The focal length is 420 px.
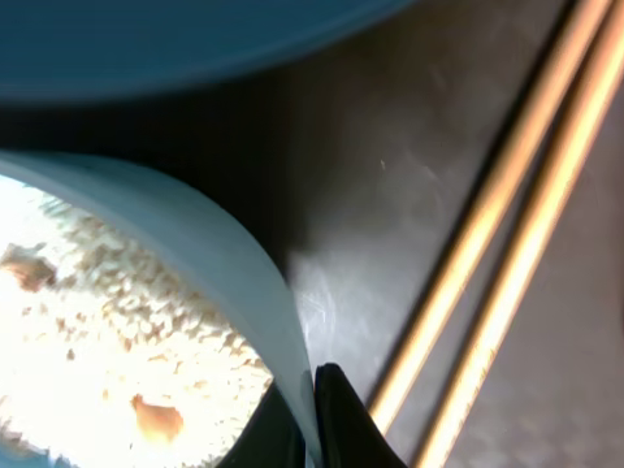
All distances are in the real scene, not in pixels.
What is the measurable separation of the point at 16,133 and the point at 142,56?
37 mm

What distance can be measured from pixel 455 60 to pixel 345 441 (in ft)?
0.279

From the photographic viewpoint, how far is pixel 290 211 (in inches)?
4.34

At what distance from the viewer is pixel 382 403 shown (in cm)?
13.8

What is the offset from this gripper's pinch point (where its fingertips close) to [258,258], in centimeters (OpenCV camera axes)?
(-1.1, -2.8, 1.1)

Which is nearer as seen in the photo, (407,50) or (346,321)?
(407,50)

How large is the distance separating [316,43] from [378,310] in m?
0.074

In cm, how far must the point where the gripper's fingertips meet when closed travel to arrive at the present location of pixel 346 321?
3.3

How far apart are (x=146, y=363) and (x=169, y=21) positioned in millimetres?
84

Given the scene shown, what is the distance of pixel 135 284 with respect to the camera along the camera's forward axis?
0.353 feet

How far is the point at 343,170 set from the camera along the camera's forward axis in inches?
4.21

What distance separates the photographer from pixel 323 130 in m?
0.103

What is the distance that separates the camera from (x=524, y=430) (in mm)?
152

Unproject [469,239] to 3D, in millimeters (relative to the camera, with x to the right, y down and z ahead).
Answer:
(43, 2, 116)

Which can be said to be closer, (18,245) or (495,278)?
(18,245)

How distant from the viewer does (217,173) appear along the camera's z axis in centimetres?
10.5

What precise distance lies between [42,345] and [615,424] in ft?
0.632

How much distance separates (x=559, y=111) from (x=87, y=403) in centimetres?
14.7

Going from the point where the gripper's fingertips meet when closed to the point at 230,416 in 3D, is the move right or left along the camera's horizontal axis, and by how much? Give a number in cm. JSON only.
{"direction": "left", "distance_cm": 2.0}

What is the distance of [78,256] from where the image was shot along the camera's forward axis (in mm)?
106

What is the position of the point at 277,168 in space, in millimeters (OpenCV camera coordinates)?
(-9, -16, 105)

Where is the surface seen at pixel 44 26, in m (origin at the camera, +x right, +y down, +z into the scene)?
(-0.059, -0.045, 0.091)

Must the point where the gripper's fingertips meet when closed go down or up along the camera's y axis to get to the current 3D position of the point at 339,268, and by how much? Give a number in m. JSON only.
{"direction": "up", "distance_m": 0.024}

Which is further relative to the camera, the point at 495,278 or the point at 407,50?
the point at 495,278

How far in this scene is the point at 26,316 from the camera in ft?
0.361
